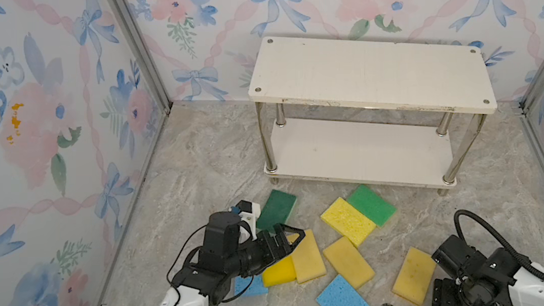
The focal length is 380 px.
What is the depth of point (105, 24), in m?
0.95
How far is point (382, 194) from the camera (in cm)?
101.7
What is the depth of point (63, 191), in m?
0.77
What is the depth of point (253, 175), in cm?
105.6
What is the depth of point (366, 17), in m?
1.04
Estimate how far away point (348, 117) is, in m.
1.20
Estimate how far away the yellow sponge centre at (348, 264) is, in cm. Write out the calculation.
Opposite edges: (331, 243), (366, 284)
Actual span ≈ 12.3 cm
Apparent span = sqrt((366 - 331)^2 + (284 - 243)^2) = 54 px
Distance from the camera = focal length * actual span / apparent span = 380 * 12.3 / 54 = 86.6 cm
